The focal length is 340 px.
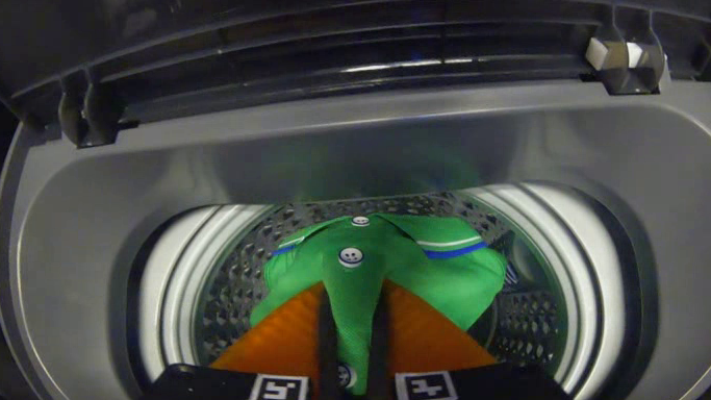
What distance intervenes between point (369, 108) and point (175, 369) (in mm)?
105

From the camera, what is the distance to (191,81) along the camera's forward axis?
4.37 inches

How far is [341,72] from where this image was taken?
10.9 cm

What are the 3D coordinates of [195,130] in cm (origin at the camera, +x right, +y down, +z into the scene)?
(-5.9, -2.7, 11.3)

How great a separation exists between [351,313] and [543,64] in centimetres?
12.4

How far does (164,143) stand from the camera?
0.373 feet

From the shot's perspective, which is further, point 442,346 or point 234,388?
point 442,346

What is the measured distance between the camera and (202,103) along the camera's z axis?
0.115 metres

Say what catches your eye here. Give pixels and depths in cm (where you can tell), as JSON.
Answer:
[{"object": "washing machine", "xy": [74, 252]}, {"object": "perforated drum", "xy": [230, 282]}, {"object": "green shirt", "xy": [397, 264], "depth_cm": 14.4}]

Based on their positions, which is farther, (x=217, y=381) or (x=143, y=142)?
(x=143, y=142)

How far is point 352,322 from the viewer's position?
11.6 cm

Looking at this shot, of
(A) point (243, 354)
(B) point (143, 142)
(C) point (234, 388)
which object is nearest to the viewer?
(C) point (234, 388)

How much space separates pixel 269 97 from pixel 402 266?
9.5 centimetres

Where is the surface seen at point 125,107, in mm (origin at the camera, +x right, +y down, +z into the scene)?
(-100, -41, 118)

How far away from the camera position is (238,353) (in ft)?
0.291

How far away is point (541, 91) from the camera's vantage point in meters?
0.099

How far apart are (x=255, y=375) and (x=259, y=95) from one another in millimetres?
102

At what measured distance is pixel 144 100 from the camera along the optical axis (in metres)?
0.118
